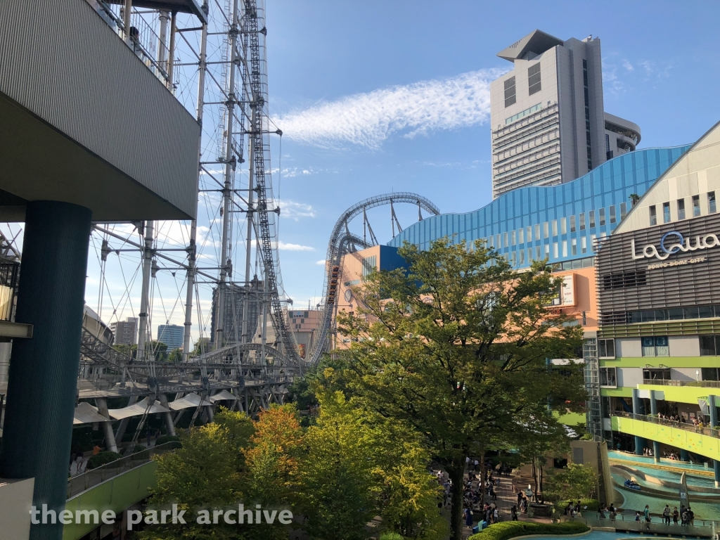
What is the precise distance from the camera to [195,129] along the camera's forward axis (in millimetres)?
17328

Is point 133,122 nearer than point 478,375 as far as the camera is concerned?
Yes

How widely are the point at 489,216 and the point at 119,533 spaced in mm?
63050

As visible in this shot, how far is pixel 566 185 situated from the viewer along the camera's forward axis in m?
63.6

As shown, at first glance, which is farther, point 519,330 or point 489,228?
point 489,228

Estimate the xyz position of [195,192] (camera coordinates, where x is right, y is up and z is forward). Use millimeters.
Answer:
(-5577, 2639, 17547)

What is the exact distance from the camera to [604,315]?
3853cm

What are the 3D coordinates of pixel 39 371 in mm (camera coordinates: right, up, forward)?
(-8330, -2637, 13406)

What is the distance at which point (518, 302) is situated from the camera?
54.4 feet

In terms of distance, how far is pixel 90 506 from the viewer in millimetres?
15953

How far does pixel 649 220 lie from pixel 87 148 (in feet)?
125

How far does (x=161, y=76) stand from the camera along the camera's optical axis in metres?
16.6

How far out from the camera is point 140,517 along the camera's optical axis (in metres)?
16.0

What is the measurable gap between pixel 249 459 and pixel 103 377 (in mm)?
13066

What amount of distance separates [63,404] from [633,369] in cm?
3590

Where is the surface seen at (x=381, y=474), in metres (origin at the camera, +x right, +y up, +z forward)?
(0.67, -6.37, 16.05)

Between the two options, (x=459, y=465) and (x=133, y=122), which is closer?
(x=133, y=122)

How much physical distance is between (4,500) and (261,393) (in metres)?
31.7

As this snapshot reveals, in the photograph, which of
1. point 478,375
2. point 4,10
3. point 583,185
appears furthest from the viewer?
point 583,185

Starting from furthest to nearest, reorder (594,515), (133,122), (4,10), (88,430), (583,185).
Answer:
(583,185) → (88,430) → (594,515) → (133,122) → (4,10)

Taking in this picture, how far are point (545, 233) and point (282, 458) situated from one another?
183 ft

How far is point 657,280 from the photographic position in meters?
36.1

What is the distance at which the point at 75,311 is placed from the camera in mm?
14430
